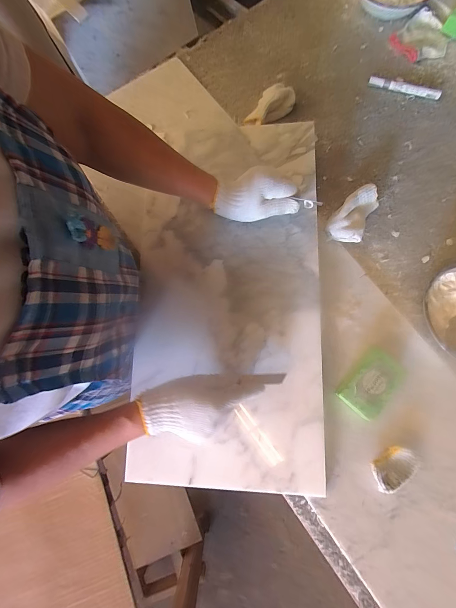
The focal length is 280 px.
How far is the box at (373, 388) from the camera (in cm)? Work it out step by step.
Opposite edges: (393, 357), (351, 408)
Real span across the view ≈ 10.2 cm
Span in pixels = √((393 − 351)² + (408 − 357)²) = 66 px
Distance = focal length × real span / span in pixels = 280 × 10.2 / 66 = 43.3 cm
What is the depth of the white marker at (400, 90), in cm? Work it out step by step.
Opposite edges: (368, 81), (440, 97)
Real span across the view ≈ 15.2 cm
Span in pixels = √((440 − 368)² + (97 − 81)²) = 74 px
Distance = focal length × real span / span in pixels = 280 × 15.2 / 74 = 57.5 cm
